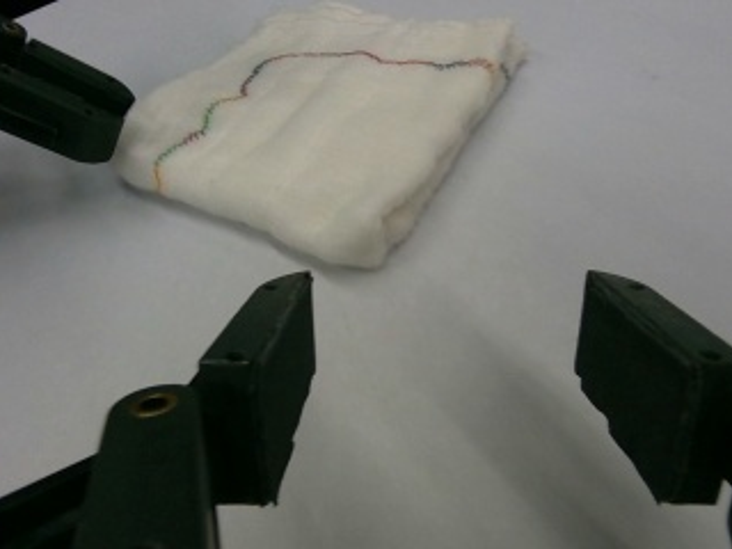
What is the distance between the camera and the point at (346,117) in cm?
Answer: Approx. 19.7 cm
What is the distance between the camera and the cloth at (344,138) in cm?
Answer: Approx. 19.0 cm
What is the distance between the camera and the point at (511,101) in cm?
Answer: Approx. 20.8 cm
